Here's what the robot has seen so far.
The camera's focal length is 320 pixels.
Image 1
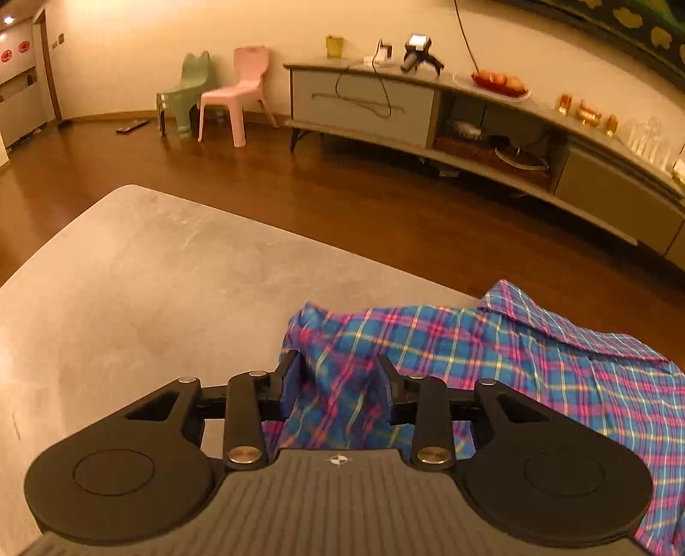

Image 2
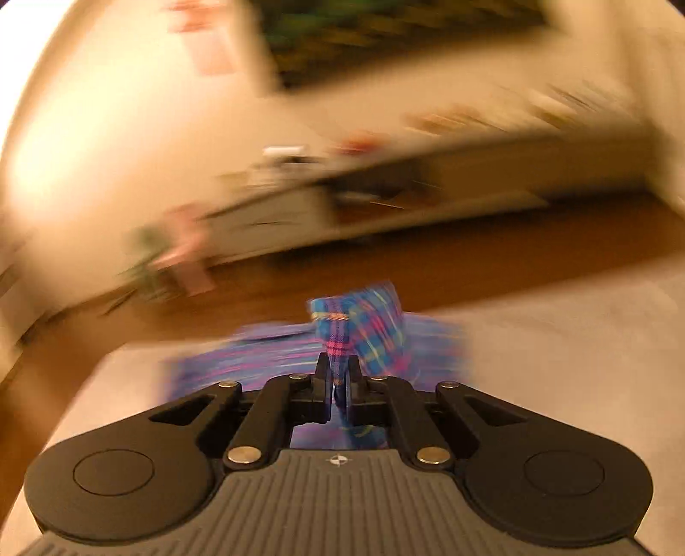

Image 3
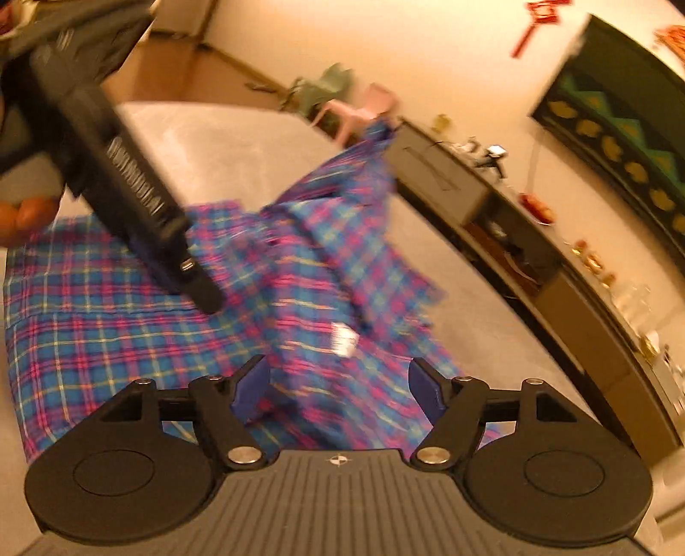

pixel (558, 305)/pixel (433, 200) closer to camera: pixel (558, 305)
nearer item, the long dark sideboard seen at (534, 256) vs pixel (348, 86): the long dark sideboard seen at (534, 256)
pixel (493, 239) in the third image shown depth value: 145 cm
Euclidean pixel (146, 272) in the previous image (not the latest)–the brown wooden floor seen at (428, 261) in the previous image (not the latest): 192 cm
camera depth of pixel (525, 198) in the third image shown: 135 cm
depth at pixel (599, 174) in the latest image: 112 cm
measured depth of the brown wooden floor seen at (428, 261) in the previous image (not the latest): 132 cm
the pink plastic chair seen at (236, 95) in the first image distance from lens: 135 cm
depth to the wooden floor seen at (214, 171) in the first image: 131 cm
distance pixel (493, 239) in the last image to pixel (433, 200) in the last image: 36 cm
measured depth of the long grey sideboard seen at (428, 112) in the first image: 97 cm
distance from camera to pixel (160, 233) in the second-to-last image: 208 cm
